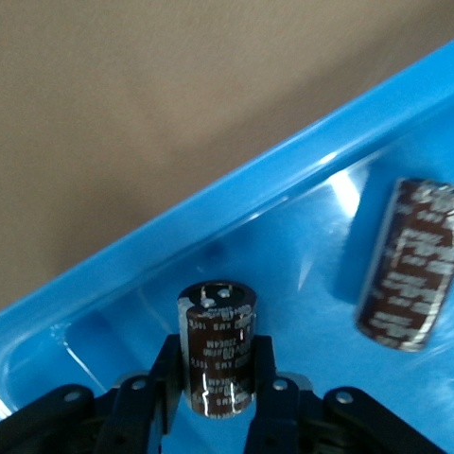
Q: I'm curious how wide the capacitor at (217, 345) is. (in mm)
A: It's about 26mm across.
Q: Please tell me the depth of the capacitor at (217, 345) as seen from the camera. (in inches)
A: Approximately 5.2in.
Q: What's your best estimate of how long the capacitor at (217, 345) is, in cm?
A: Maybe 5.2cm.
